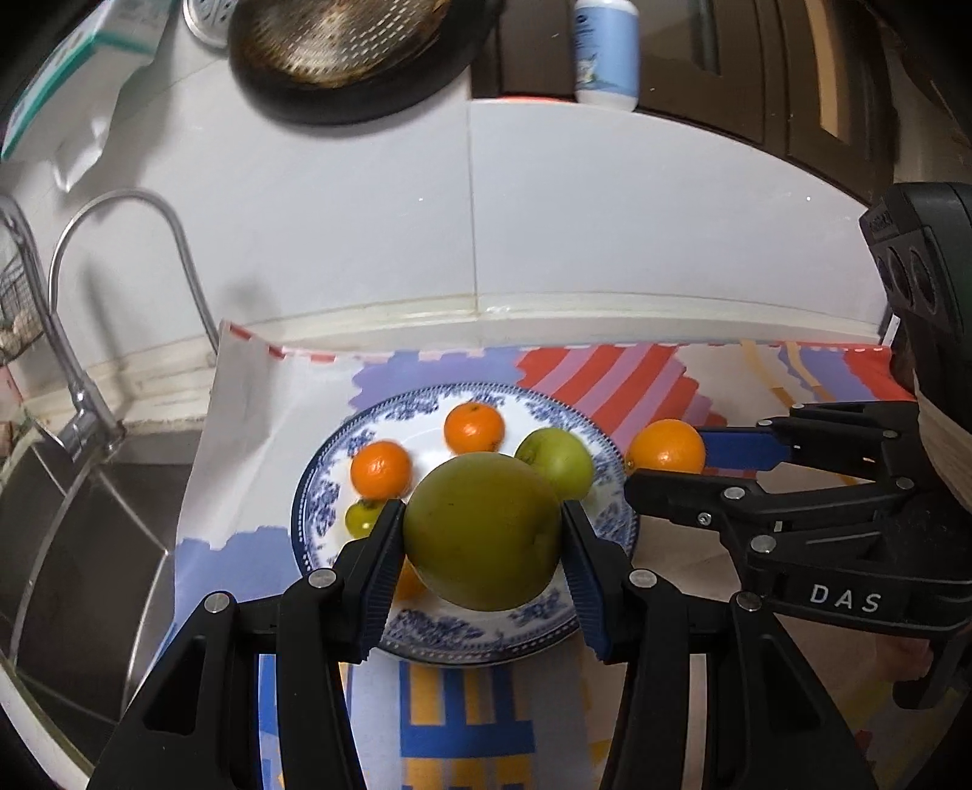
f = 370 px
<question>In this gripper camera view, is the large green-yellow fruit at 480,527 narrow enough to fit between fingers that open to 0.95 inches?
(1) No
(2) Yes</question>
<answer>(1) No</answer>
<question>Judging by depth from the camera, is the blue-and-white plate at 426,629 closer or farther than the large green-yellow fruit at 480,527?
(1) farther
(2) closer</question>
<answer>(1) farther</answer>
